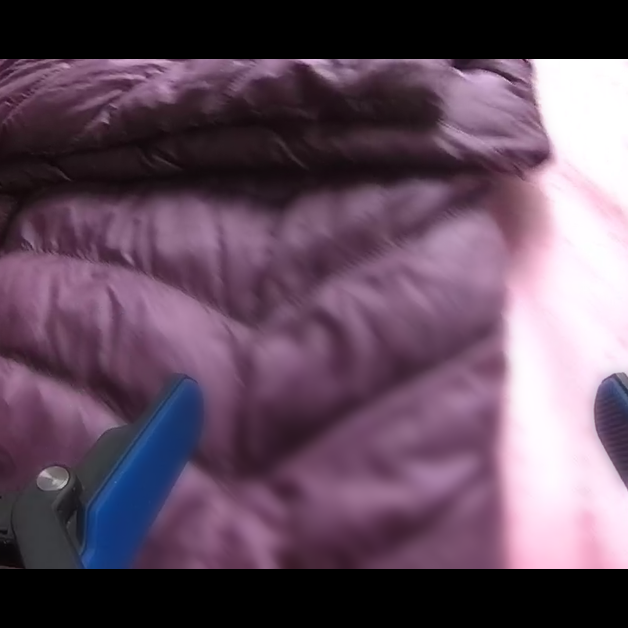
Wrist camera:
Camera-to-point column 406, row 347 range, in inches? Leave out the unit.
5.0

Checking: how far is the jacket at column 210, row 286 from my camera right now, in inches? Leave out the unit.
6.0

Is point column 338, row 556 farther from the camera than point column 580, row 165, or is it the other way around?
point column 580, row 165

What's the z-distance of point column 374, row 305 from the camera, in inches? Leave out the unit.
5.3

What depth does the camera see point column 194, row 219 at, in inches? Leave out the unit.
6.5

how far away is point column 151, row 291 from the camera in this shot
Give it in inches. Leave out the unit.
5.9

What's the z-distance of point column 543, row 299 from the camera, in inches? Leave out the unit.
5.7

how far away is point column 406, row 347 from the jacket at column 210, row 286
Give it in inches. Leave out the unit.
2.6

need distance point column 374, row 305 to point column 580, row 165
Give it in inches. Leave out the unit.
4.5

